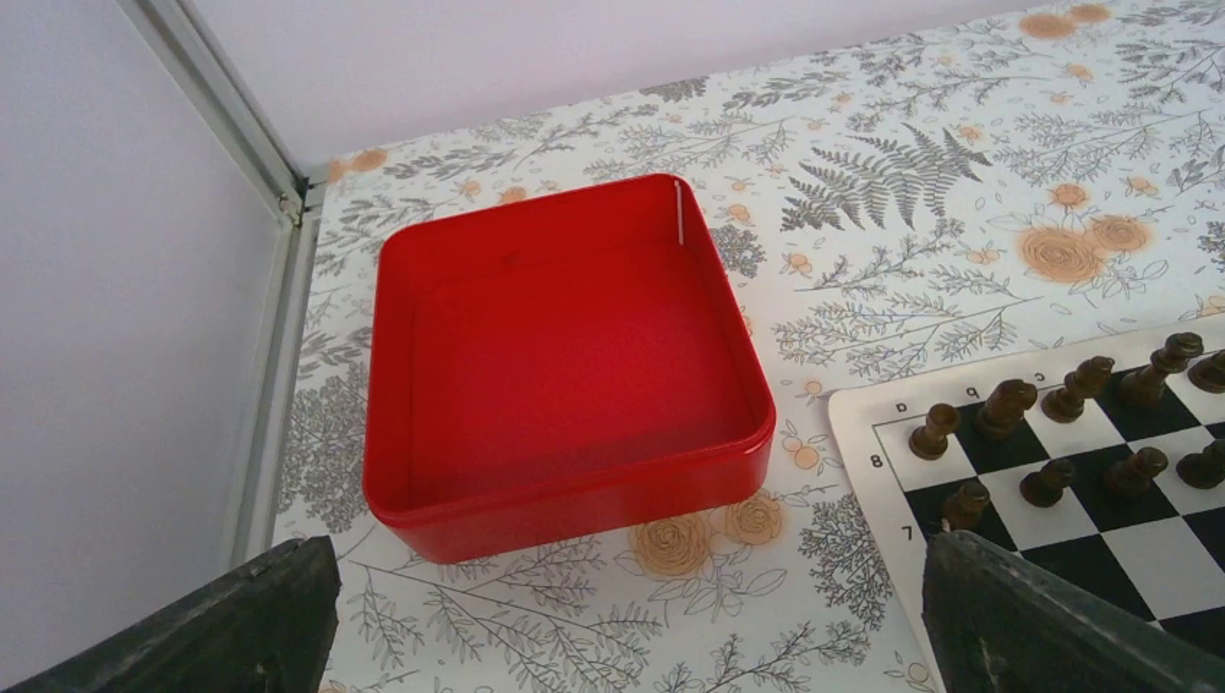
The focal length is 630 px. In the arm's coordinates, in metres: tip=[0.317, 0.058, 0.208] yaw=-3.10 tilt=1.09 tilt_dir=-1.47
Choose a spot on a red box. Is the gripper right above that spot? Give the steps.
Red box: pixel (572, 419)
Going straight down, the gripper lands: below the picture
Error right in the picture ≈ -0.051 m
Error up in the picture ≈ 0.143 m
Picture right, in the arm's axes = (cos(yaw), sin(yaw)) = (cos(-3.10), sin(-3.10)) = (-0.999, -0.042)
Picture up, in the arm's axes = (-sin(yaw), cos(yaw)) = (0.042, -0.999)
Move = error right × picture right + error up × picture up = -0.051 × (-0.999, -0.042) + 0.143 × (0.042, -0.999) = (0.057, -0.141) m
New position = tip + move = (0.317, 0.058) + (0.057, -0.141) = (0.374, -0.083) m
Length of the move = √(0.057² + (-0.141)²) = 0.152 m
Lined up (within 0.02 m)? 0.152 ≥ 0.02, so no
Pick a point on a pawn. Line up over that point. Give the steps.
Pawn: pixel (1043, 484)
Going straight down, the gripper lands: below the picture
Error right in the picture ≈ 0.169 m
Error up in the picture ≈ 0.090 m
Picture right, in the arm's axes = (cos(yaw), sin(yaw)) = (cos(-3.10), sin(-3.10)) = (-0.999, -0.042)
Picture up, in the arm's axes = (-sin(yaw), cos(yaw)) = (0.042, -0.999)
Move = error right × picture right + error up × picture up = 0.169 × (-0.999, -0.042) + 0.090 × (0.042, -0.999) = (-0.165, -0.097) m
New position = tip + move = (0.317, 0.058) + (-0.165, -0.097) = (0.152, -0.039) m
Length of the move = √((-0.165)² + (-0.097)²) = 0.191 m
Lined up to begin with (within 0.02 m)? 0.191 ≥ 0.02, so no
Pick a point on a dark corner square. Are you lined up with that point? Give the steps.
Dark corner square: pixel (1078, 559)
Going straight down, the gripper lands: below the picture
Error right in the picture ≈ 0.176 m
Error up in the picture ≈ 0.061 m
Picture right, in the arm's axes = (cos(yaw), sin(yaw)) = (cos(-3.10), sin(-3.10)) = (-0.999, -0.042)
Picture up, in the arm's axes = (-sin(yaw), cos(yaw)) = (0.042, -0.999)
Move = error right × picture right + error up × picture up = 0.176 × (-0.999, -0.042) + 0.061 × (0.042, -0.999) = (-0.173, -0.068) m
New position = tip + move = (0.317, 0.058) + (-0.173, -0.068) = (0.144, -0.010) m
Length of the move = √((-0.173)² + (-0.068)²) = 0.186 m
Lined up (within 0.02 m)? 0.186 ≥ 0.02, so no
